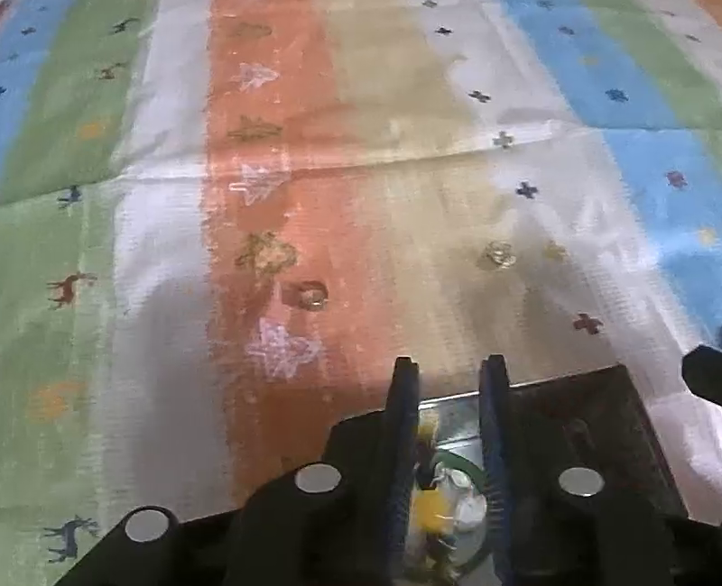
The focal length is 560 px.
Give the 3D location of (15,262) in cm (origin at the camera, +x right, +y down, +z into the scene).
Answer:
(-25.6, -1.5, 35.1)

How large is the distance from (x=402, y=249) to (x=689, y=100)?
365mm

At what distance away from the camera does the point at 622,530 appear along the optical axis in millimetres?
65

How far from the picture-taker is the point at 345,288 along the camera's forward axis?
351mm

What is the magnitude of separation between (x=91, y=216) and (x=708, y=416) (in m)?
0.44

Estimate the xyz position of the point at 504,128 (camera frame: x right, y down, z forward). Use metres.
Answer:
(0.115, -0.134, 0.428)

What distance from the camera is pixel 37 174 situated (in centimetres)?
39.5

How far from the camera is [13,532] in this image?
0.25 metres

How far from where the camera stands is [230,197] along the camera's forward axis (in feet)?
1.27

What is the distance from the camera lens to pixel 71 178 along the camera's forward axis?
392 mm

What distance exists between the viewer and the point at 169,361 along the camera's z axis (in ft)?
1.03

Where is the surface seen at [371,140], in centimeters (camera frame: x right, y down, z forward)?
(0.7, -11.9, 42.1)

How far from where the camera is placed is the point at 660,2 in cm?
59.4

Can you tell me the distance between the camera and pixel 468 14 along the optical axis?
1.735ft

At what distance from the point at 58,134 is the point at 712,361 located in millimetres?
492

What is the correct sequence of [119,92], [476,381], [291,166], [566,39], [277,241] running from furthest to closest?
[566,39], [119,92], [291,166], [277,241], [476,381]

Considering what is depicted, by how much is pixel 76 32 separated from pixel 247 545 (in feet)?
2.03

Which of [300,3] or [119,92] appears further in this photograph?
[300,3]

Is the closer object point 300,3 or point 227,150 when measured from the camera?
point 227,150

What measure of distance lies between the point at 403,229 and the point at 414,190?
36 mm

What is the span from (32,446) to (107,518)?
67mm

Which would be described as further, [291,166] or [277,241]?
[291,166]

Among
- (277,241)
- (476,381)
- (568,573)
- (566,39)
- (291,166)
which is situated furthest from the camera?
(566,39)
